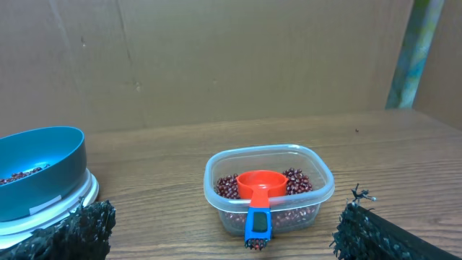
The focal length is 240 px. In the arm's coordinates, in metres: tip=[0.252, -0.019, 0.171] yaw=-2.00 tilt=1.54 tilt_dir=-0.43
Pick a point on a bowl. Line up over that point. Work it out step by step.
Bowl: at (39, 147)
Where the gripper would land: below the picture
Offset right in the picture: about -0.333 m
Offset up in the picture: about 0.268 m
Picture right, in the arm's axes = (cos(yaw), sin(yaw)) = (cos(-2.00), sin(-2.00)) = (-0.416, -0.909)
Picture up, in the arm's axes = (-sin(yaw), cos(yaw)) = (0.909, -0.416)
Move = offset right * picture right + offset up * picture up = -0.333 * (-0.416, -0.909) + 0.268 * (0.909, -0.416) = (0.382, 0.191) m
Goal = tip + move = (0.252, -0.019) + (0.382, 0.191) = (0.634, 0.172) m
Length of the move = sqrt(0.382^2 + 0.191^2) = 0.427 m
Lined up before the move (within 0.02 m)? 0.427 >= 0.02, so no
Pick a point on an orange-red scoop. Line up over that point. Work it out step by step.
Orange-red scoop: at (260, 181)
Where the gripper would land: below the picture
Offset right in the picture: about 0.035 m
Offset up in the picture: about 0.195 m
Picture right, in the arm's axes = (cos(yaw), sin(yaw)) = (cos(-2.00), sin(-2.00)) = (-0.416, -0.909)
Picture up, in the arm's axes = (-sin(yaw), cos(yaw)) = (0.909, -0.416)
Move = offset right * picture right + offset up * picture up = 0.035 * (-0.416, -0.909) + 0.195 * (0.909, -0.416) = (0.163, -0.113) m
Goal = tip + move = (0.252, -0.019) + (0.163, -0.113) = (0.415, -0.132) m
Length of the move = sqrt(0.163^2 + (-0.113)^2) = 0.198 m
Lined up before the move (within 0.02 m)? 0.198 >= 0.02, so no
